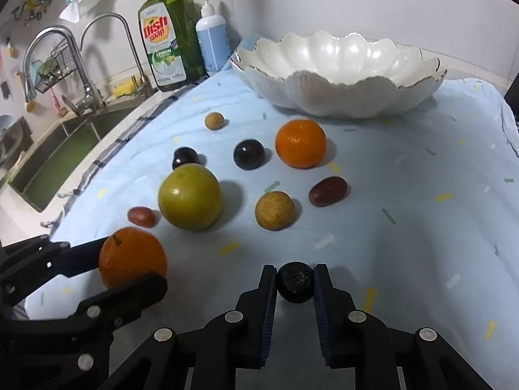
[request] What horizontal direction, left or right, takes the white scalloped ceramic bowl at (364,65) to the green dish-soap bottle at (179,58) in this picture?
[reply] Left.
[request] Quick check: is the small dark plum at (249,153) more than 1 cm wide?
[reply] Yes.
[request] Looking at this image, is the white scalloped ceramic bowl at (364,65) placed to the right or the left of the small dark plum at (249,153)?
[reply] Right.
